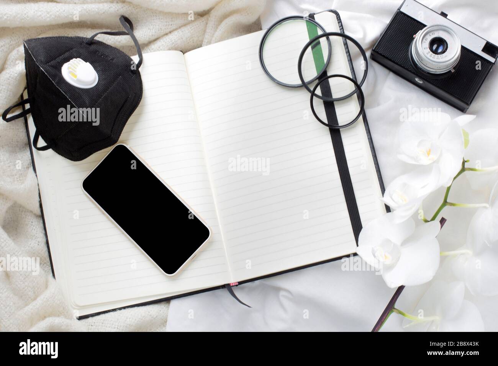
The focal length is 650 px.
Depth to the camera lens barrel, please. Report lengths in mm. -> Somewhere near 662 millimetres.
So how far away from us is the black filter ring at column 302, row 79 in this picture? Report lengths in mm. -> Estimated at 668 millimetres.
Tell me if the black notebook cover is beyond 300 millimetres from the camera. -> yes
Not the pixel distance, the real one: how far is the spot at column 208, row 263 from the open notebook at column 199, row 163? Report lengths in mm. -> Around 103 millimetres.
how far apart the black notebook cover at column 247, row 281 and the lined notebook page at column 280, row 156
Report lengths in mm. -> Roughly 133 millimetres in a straight line.
